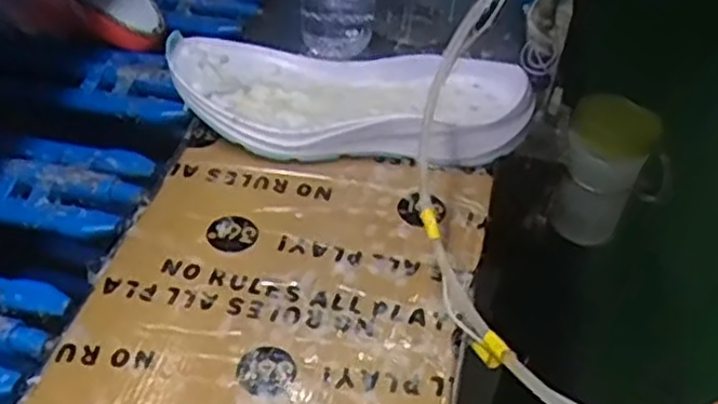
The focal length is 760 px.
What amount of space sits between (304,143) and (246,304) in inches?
5.45

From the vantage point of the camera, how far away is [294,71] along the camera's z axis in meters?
0.63

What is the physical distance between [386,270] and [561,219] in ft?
1.06

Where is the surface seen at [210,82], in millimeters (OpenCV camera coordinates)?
(-114, -92, 586)

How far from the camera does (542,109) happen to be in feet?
2.44

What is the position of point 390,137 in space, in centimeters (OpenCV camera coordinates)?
(2.4, -4.8, 56.5)

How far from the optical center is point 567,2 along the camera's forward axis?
31.69 inches

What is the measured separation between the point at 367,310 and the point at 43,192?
0.28 meters

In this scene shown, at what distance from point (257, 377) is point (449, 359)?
0.374 feet

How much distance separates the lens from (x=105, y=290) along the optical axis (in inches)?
18.93

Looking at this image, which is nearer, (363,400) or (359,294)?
(363,400)

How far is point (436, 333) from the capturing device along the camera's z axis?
0.47 meters

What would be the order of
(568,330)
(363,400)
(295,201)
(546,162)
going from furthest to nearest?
(568,330)
(546,162)
(295,201)
(363,400)

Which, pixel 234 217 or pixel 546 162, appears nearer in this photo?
pixel 234 217

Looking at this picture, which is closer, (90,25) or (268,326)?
(268,326)

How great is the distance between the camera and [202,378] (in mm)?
441

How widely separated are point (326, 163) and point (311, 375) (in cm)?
18.4

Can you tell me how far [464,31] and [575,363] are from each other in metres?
0.51

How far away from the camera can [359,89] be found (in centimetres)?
61.2

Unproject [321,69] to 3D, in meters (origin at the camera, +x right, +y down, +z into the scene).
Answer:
(-0.031, -0.109, 0.629)

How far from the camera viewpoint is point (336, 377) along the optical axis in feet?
1.46

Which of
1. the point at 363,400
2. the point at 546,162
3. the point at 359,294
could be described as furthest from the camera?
the point at 546,162

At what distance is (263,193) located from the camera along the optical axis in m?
0.55
